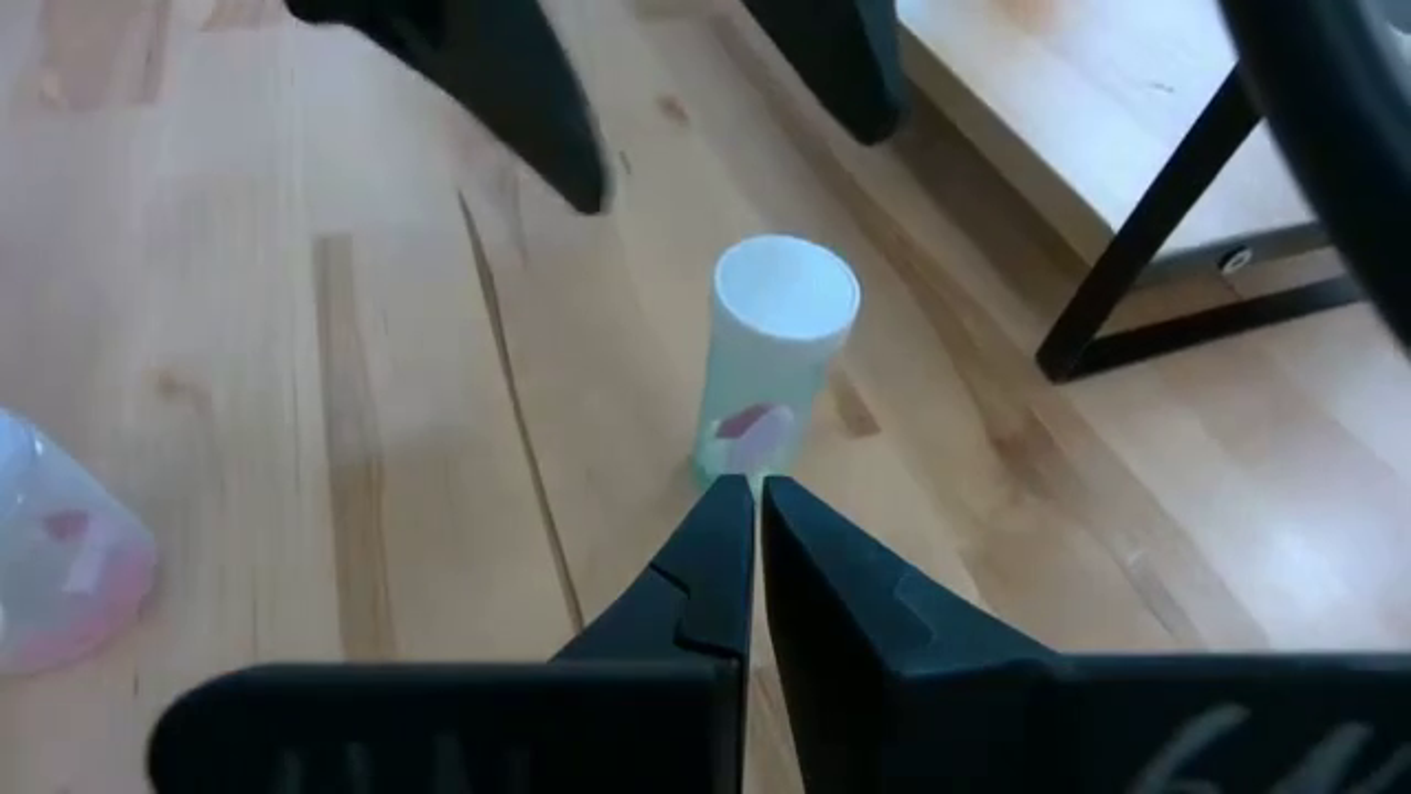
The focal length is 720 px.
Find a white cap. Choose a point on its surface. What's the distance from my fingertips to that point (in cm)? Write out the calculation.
Where the fingertips would meet: pixel (769, 519), depth ≈ 10.9 cm
White cap: pixel (785, 285), depth ≈ 12.6 cm
Ahead = object depth − fingertip depth = 12.6 − 10.9 = 1.7 cm
Right of the fingertips ≈ 0.5 cm
Down from the fingertips ≈ -3.8 cm
Total distance = √(ahead² + right² + down²) = √(1.7² + 0.5² + (-3.8)²) = 4.2 cm
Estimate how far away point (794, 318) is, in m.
0.122
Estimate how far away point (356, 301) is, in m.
0.196
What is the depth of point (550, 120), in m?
0.108
